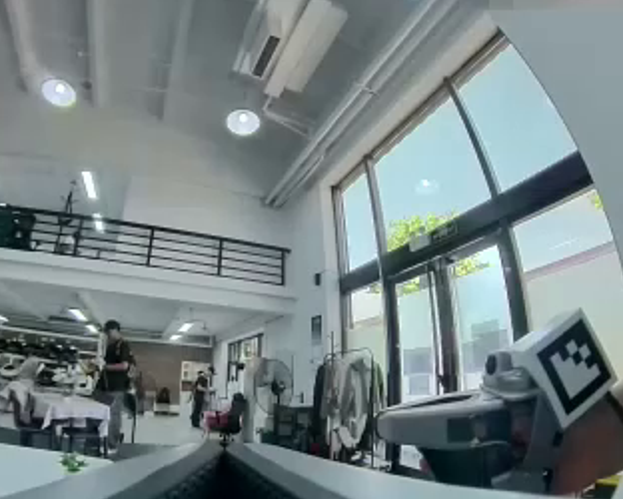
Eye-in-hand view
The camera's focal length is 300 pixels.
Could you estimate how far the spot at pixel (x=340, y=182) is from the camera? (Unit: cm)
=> about 557 centimetres
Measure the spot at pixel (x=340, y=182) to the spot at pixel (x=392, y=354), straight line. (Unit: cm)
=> about 310 centimetres
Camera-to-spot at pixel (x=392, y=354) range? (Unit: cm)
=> about 377 centimetres
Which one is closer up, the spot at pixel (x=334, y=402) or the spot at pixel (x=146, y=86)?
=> the spot at pixel (x=334, y=402)
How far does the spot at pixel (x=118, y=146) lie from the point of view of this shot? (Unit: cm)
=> about 514 centimetres
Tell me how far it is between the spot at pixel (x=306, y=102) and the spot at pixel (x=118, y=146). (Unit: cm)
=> about 370 centimetres
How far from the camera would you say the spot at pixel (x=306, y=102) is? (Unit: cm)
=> about 518 centimetres
